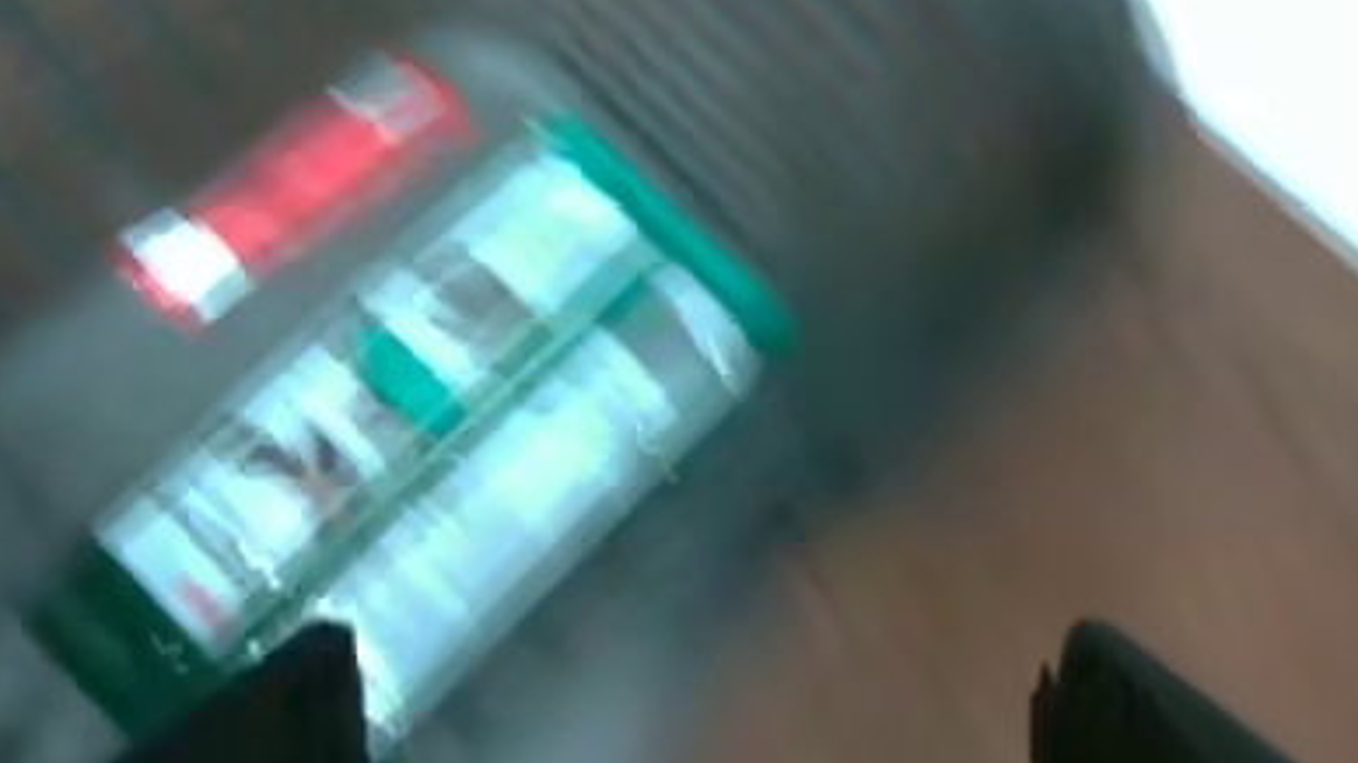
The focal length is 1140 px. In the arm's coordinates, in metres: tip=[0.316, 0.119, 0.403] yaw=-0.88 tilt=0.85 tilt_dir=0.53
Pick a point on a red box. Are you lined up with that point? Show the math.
Red box: pixel (292, 194)
Where the gripper would land if lowered vertically: (517, 713)
Gap right in the picture ≈ -0.112 m
Gap up in the picture ≈ 0.211 m
Picture right, in the arm's axes = (cos(yaw), sin(yaw)) = (cos(-0.88), sin(-0.88)) = (0.637, -0.771)
Picture up, in the arm's axes = (-sin(yaw), cos(yaw)) = (0.771, 0.637)
Move = gap right × picture right + gap up × picture up = -0.112 × (0.637, -0.771) + 0.211 × (0.771, 0.637) = (0.091, 0.221) m
Target = tip + move = (0.316, 0.119) + (0.091, 0.221) = (0.407, 0.340) m
Length of the move = √(0.091² + 0.221²) = 0.239 m
Lined up (within 0.02 m)? 0.239 ≥ 0.02, so no
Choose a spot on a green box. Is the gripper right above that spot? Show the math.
Green box: pixel (449, 435)
Where the gripper would land if lowered vertically: (517, 713)
Gap right in the picture ≈ -0.035 m
Gap up in the picture ≈ 0.108 m
Picture right, in the arm's axes = (cos(yaw), sin(yaw)) = (cos(-0.88), sin(-0.88)) = (0.637, -0.771)
Picture up, in the arm's axes = (-sin(yaw), cos(yaw)) = (0.771, 0.637)
Move = gap right × picture right + gap up × picture up = -0.035 × (0.637, -0.771) + 0.108 × (0.771, 0.637) = (0.061, 0.096) m
Target = tip + move = (0.316, 0.119) + (0.061, 0.096) = (0.377, 0.215) m
Length of the move = √(0.061² + 0.096²) = 0.114 m
Lined up (within 0.02 m)? 0.114 ≥ 0.02, so no
